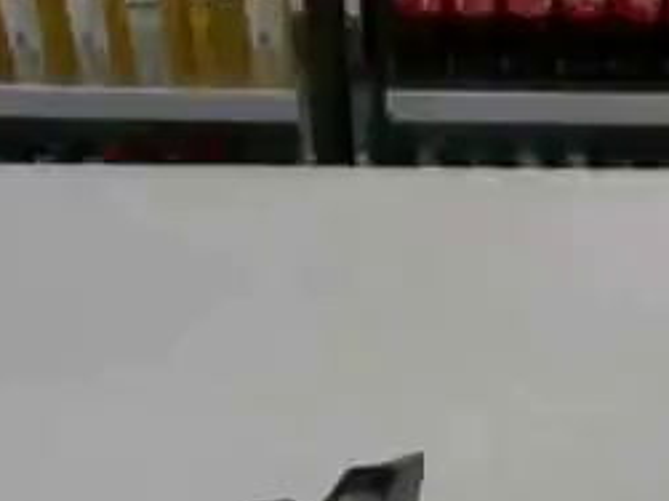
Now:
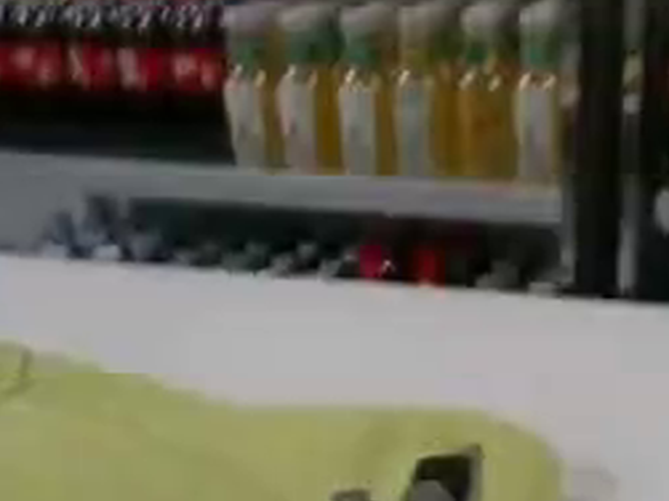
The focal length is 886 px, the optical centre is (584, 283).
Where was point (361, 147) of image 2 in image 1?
[95, 57]
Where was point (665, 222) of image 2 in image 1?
[394, 115]
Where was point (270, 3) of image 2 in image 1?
out of view
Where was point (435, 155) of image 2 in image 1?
[172, 62]
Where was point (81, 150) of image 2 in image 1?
out of view
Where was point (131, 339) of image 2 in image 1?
out of view
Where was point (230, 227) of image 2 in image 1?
out of view
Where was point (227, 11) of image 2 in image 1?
out of view
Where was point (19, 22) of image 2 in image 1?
out of view
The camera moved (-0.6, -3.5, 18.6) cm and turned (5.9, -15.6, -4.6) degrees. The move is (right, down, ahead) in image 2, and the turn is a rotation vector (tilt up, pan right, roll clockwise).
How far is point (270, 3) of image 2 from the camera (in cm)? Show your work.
Same point in image 1: out of view, so can't triangulate
Estimated depth ≈ 110.8 cm
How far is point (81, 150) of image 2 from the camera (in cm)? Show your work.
Same point in image 1: out of view, so can't triangulate
Estimated depth ≈ 114.2 cm
